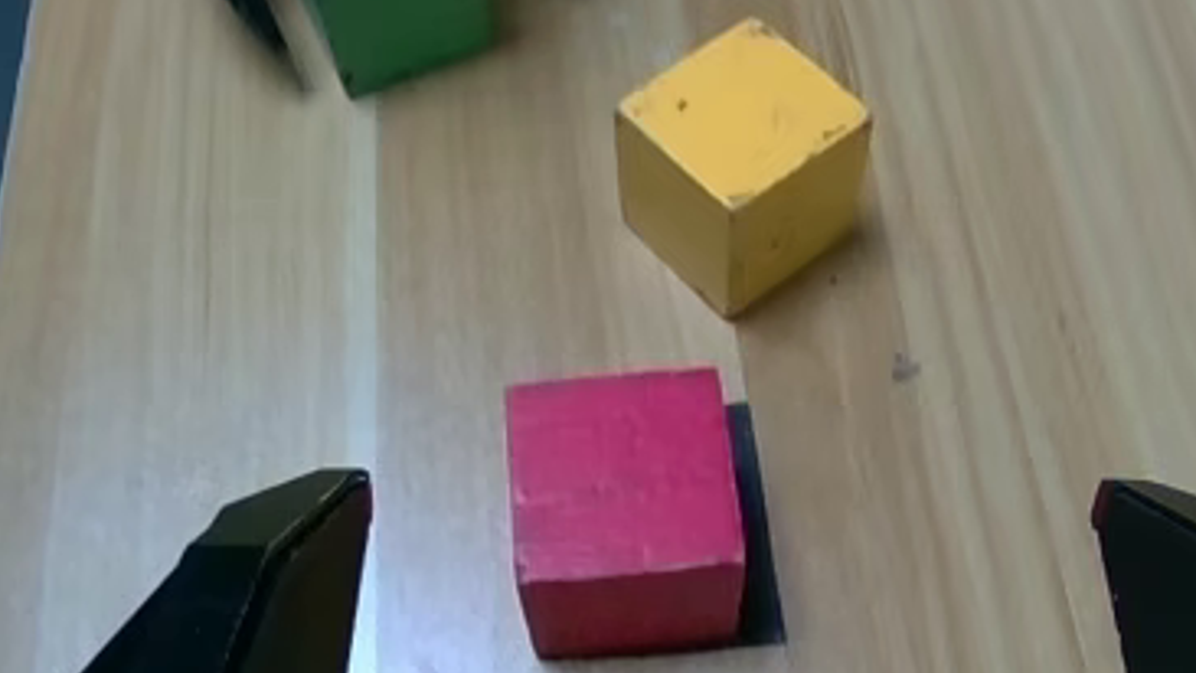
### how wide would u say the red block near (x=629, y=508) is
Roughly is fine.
Looks like 0.04m.

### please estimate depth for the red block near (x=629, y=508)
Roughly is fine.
Close to 0.23m.

